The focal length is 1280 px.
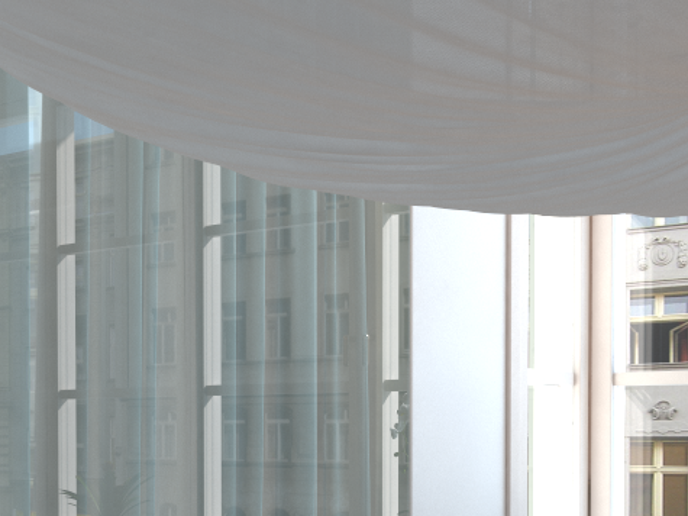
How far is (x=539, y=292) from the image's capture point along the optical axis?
36534 mm

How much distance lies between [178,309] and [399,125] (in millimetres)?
1254

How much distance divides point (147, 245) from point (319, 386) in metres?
0.54

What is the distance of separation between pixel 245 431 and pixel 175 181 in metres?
0.45

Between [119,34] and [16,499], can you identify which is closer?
[119,34]

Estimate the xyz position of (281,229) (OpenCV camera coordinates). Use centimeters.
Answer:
(-11, -5, 238)

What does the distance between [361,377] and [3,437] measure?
96 cm

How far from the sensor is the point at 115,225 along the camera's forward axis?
6.57 ft

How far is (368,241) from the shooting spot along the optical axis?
2.63 m

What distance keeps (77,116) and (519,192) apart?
3.20ft

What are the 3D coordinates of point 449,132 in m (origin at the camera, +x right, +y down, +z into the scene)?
(0.07, -0.08, 0.92)

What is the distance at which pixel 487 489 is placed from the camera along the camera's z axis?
3008 mm

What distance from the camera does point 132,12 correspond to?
0.79 metres

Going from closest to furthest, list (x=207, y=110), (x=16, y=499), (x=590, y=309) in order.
(x=207, y=110) → (x=16, y=499) → (x=590, y=309)

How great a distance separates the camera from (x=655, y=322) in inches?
2473

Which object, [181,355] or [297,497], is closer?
[181,355]

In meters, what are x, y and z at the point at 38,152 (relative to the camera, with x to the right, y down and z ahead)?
(-0.44, -0.15, 1.88)

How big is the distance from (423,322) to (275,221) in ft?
1.85

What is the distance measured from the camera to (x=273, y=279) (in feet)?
7.70

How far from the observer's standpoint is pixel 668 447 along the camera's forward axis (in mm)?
61507

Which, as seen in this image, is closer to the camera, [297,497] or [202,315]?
[202,315]

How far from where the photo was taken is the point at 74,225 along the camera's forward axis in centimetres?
192

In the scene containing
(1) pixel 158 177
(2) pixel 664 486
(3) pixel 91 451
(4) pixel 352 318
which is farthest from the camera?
(2) pixel 664 486
